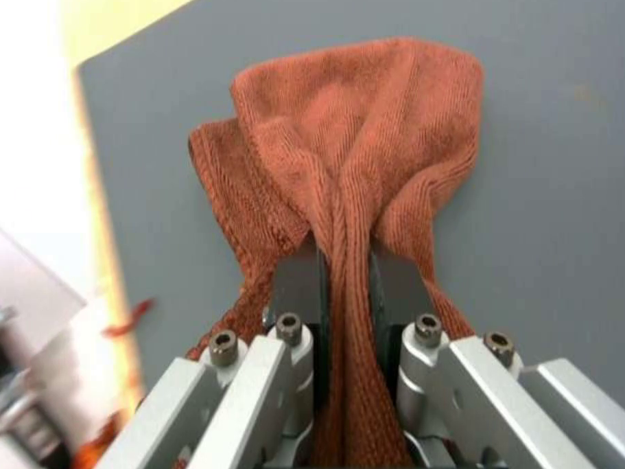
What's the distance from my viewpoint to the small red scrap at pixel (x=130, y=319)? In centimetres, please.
14.6 cm.
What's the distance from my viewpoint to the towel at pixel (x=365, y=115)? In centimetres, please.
16.3 cm.
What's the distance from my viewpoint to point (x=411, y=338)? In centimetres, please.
8.5 cm.
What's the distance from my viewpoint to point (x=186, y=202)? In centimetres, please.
17.3 cm.
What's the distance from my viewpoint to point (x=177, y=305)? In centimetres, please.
14.4 cm.
